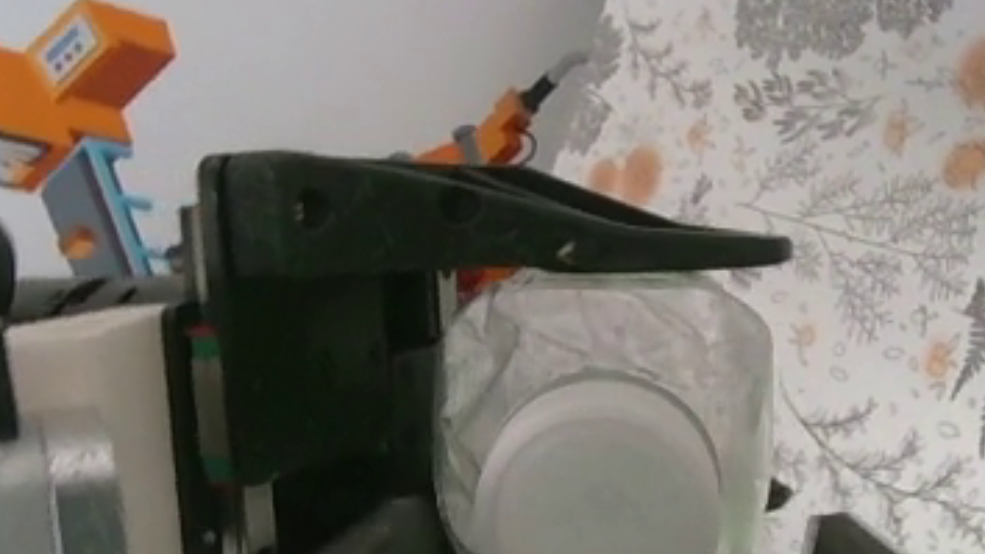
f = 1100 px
### Are you pointing at the bottle closely enough that the miss is under 0.37 inches?
No

### How much left-right adjustment before the fingers are lined up with the white cap near (599, 510)?
Roughly 0.1 inches to the left.

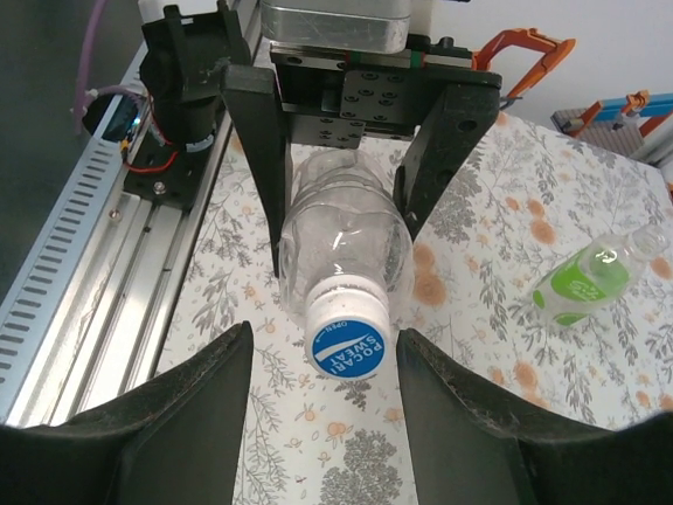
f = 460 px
### How much left-right adjustment before the fingers are lined up with the bottle near (596, 277)?
Roughly 10.6 inches to the right.

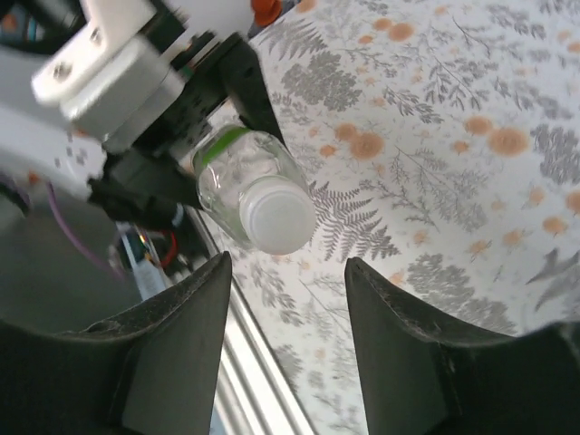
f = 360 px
### How much left-right adjustment before the fingers are lined up with the white cap?
Roughly 0.2 inches to the left.

